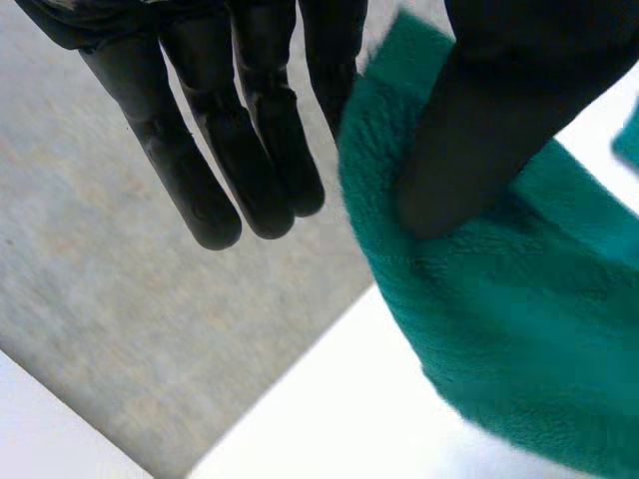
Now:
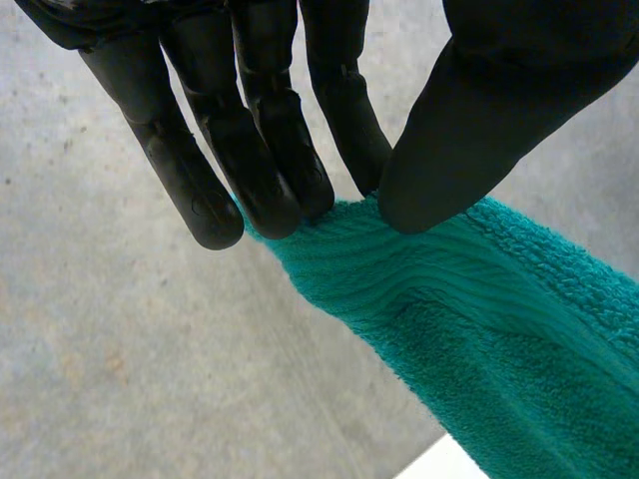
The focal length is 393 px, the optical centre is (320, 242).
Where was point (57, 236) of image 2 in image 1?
[27, 75]
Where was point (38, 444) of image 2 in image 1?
[95, 262]
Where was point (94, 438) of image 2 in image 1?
[139, 250]
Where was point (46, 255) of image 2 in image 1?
[26, 98]
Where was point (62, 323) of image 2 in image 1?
[70, 159]
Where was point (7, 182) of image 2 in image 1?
out of view
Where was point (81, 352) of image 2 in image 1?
[98, 181]
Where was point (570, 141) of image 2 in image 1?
out of view
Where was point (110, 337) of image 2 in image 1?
[119, 163]
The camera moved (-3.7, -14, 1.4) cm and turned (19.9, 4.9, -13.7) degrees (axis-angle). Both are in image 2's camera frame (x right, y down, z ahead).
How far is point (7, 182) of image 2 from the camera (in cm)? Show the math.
Match in image 1: out of view, so can't triangulate
Depth ≈ 61.6 cm
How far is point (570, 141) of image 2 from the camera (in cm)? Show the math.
Match in image 1: out of view, so can't triangulate
Depth ≈ 101.8 cm
